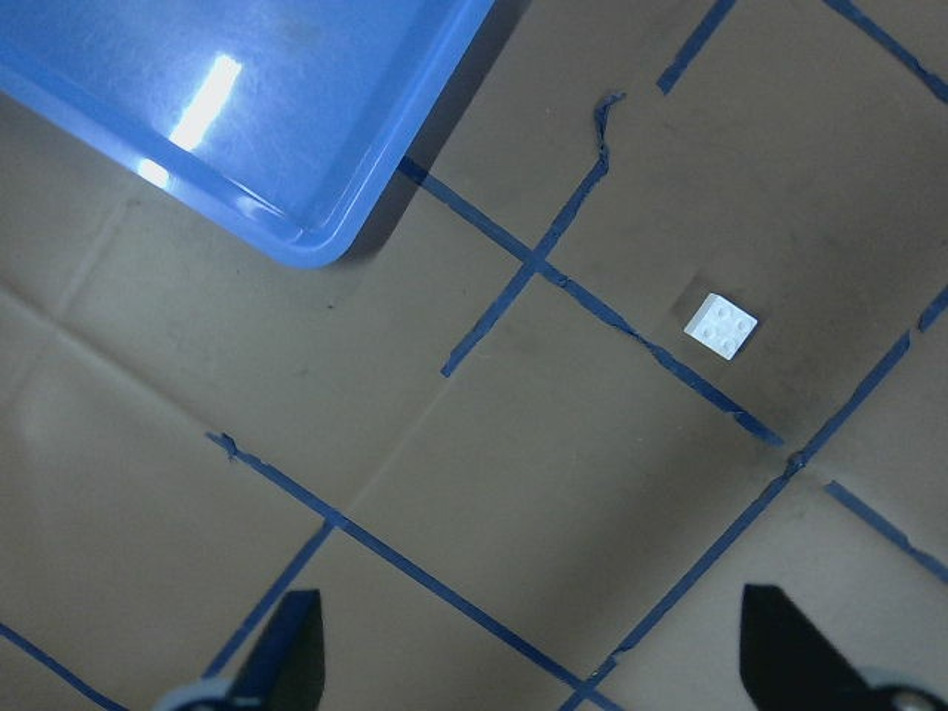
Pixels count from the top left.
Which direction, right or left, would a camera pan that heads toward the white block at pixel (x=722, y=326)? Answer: Right
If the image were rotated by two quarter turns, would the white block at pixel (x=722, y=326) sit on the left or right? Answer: Left
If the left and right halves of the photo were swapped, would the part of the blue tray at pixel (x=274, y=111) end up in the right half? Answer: Yes
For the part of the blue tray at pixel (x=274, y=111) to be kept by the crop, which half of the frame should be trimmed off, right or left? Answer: Right
